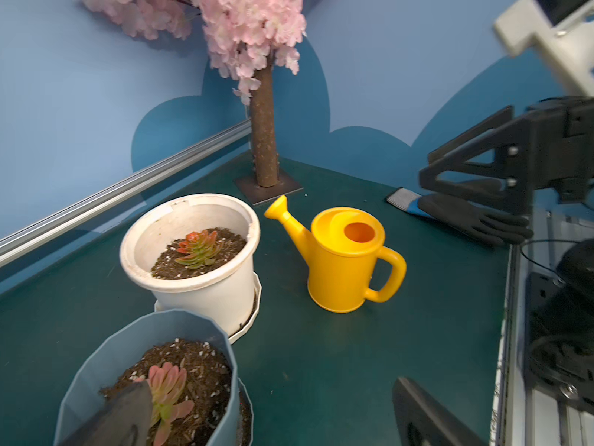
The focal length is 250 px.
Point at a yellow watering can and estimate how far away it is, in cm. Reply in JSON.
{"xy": [342, 246], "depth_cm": 31.3}
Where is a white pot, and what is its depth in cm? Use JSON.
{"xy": [219, 294], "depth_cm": 28.3}
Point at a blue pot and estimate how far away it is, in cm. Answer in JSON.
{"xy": [159, 327], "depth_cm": 25.2}
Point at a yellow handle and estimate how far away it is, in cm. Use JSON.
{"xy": [379, 296], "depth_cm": 35.6}
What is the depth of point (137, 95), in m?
0.53
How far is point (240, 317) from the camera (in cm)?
34.5
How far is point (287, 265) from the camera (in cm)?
44.8
